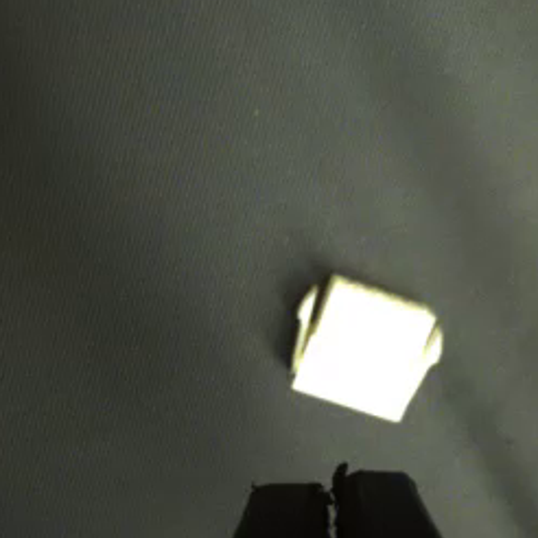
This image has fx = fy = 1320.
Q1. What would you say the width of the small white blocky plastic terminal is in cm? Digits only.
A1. 2.5

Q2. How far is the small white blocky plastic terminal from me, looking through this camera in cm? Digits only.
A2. 24.1

